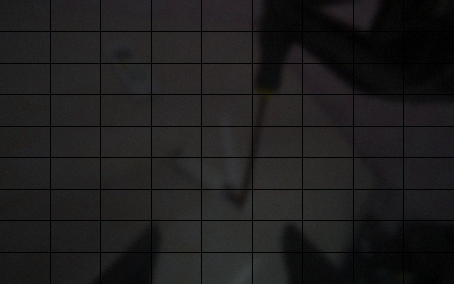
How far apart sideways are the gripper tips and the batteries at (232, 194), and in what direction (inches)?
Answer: Right 0.8 in.
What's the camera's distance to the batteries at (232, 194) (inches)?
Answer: 10.6 in.
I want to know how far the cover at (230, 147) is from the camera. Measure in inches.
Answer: 13.3 in.
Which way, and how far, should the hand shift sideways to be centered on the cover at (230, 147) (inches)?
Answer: Right 0.9 in.
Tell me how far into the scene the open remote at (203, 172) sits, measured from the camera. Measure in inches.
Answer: 10.5 in.
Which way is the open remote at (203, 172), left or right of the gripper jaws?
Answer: Left.
